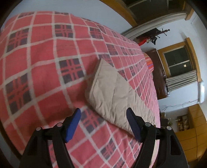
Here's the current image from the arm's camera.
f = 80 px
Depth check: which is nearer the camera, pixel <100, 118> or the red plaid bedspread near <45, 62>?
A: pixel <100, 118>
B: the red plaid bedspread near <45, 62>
B
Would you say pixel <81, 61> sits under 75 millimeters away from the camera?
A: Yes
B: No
B
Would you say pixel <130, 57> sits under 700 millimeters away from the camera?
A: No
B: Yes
B
